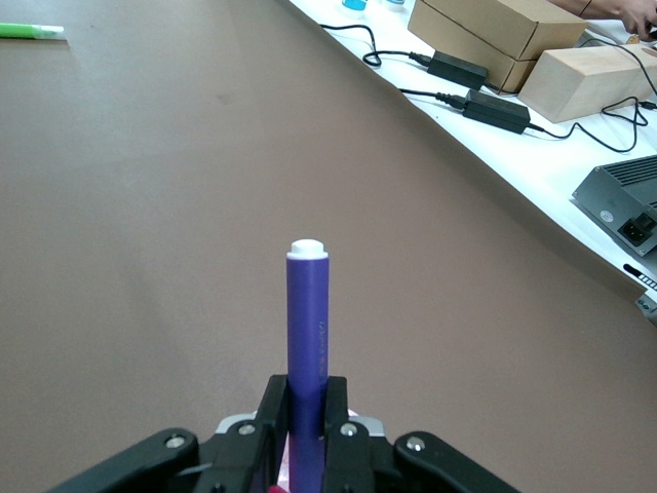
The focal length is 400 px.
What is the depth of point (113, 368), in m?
0.267
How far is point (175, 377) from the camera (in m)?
0.272
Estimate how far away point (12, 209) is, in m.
0.333
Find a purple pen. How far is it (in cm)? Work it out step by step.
Pixel: (306, 259)
Endpoints: (288, 366), (326, 366)
Span in pixels = 326 - 288 = 38 px
Physical span ≈ 1.4 cm
Distance = focal length × physical span / span in pixels = 400 × 1.4 / 38 = 14.7 cm
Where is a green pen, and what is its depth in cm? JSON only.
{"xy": [31, 31], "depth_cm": 50.2}
